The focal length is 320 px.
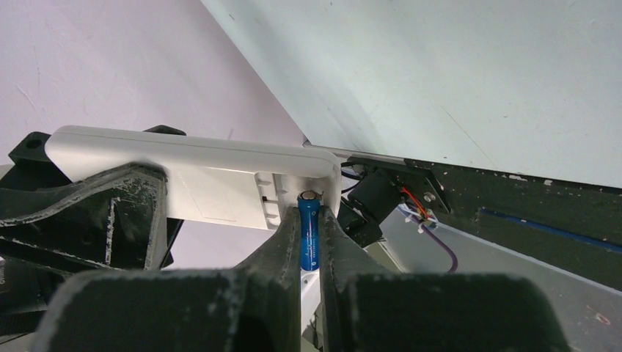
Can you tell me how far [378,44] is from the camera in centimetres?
27.8

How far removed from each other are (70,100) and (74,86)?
0.024 meters

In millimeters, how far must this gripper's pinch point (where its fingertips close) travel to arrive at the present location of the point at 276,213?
17

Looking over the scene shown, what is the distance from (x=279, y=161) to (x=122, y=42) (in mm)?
607

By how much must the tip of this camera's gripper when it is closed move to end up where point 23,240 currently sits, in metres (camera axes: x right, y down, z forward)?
(-0.152, 0.016, 0.015)

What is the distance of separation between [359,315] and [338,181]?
100 mm

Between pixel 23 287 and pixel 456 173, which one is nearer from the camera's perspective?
pixel 23 287

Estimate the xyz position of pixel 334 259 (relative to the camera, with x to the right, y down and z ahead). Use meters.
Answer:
(0.006, 0.022, 0.085)

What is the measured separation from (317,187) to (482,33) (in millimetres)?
154

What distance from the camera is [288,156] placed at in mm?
128

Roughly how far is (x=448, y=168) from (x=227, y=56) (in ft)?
1.660

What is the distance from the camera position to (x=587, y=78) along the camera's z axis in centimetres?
16.8

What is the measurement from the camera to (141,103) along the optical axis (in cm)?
59.8

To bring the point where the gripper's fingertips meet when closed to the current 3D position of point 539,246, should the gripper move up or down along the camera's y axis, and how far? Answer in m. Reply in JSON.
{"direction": "down", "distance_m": 0.049}

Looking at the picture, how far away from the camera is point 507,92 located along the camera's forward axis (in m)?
0.212

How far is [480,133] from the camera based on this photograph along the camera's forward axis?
0.260 m

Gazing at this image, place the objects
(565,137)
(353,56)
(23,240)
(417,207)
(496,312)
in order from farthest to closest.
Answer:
(417,207)
(353,56)
(565,137)
(23,240)
(496,312)

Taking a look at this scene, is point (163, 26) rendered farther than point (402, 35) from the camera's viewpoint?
Yes

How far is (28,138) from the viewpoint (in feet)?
0.605

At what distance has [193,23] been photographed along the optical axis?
611 mm

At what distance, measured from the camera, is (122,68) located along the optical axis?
22.76 inches

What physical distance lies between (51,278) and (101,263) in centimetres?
9.0

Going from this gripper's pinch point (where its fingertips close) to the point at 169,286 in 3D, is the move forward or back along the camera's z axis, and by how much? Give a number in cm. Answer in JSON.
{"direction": "back", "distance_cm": 11.6}

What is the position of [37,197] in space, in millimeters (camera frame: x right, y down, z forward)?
(-139, 10, 157)

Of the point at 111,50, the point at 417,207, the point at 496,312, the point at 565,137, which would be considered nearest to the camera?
the point at 496,312

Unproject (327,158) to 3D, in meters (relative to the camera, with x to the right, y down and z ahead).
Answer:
(0.006, -0.008, 0.128)

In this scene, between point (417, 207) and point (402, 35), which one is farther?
point (417, 207)
